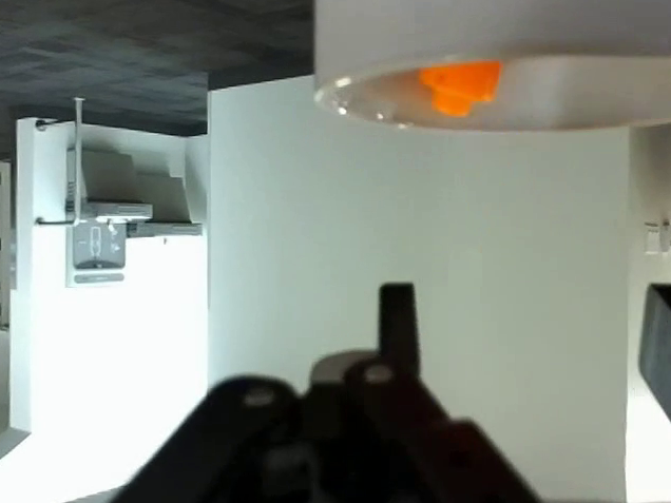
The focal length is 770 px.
Out of the surface at (303,243) and the surface at (569,148), which is closer in?
The surface at (569,148).
From the camera, how far is the surface at (40,412)? Roughly is fine. Write numbers in words.
Five hundred forty-five centimetres.
Determine whether the surface at (38,71) is located at a distance greater than 200 centimetres from the camera.
Yes.
What's the camera depth reading for the surface at (64,253)? Roughly is fine. Write numbers in words.
Five hundred sixty-three centimetres.
In this picture, how far from the camera is the surface at (443,276)? Roughly is fine. Write numbers in words.
Three hundred sixty-six centimetres.
dist the surface at (40,412) to the surface at (486,290)? Roughly is fine. Write numbers in words.
Three hundred forty-five centimetres.
The surface at (569,148) and the surface at (38,71): distance? Roughly is fine. Write numbers in words.
Two hundred eighty-seven centimetres.
